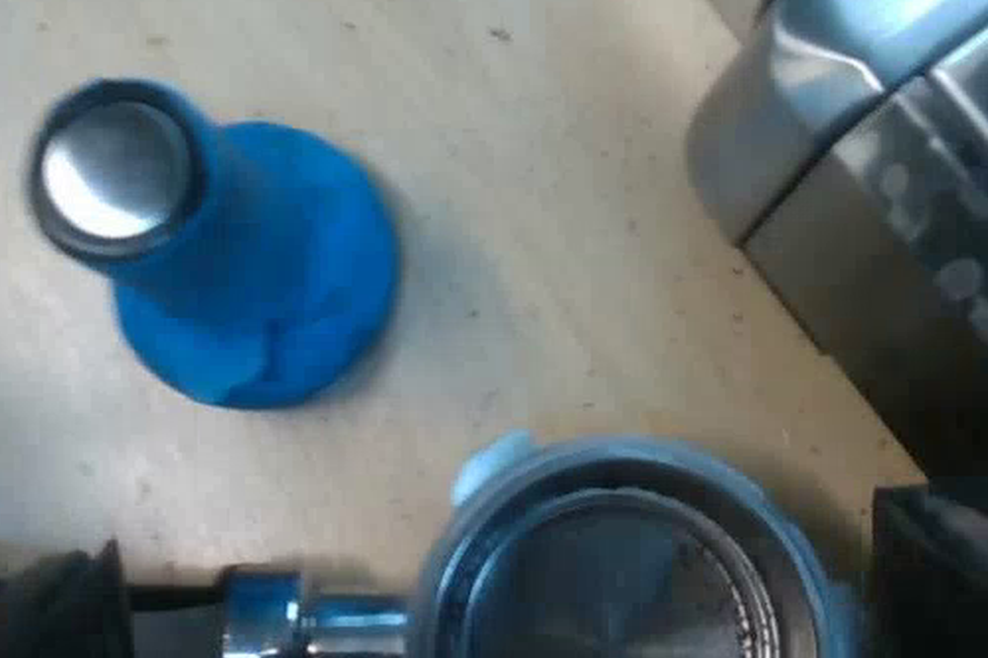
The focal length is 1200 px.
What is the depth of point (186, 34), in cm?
22.3
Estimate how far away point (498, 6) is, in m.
0.218
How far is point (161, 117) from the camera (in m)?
0.143
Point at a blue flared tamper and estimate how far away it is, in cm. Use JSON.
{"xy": [242, 240], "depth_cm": 15.6}
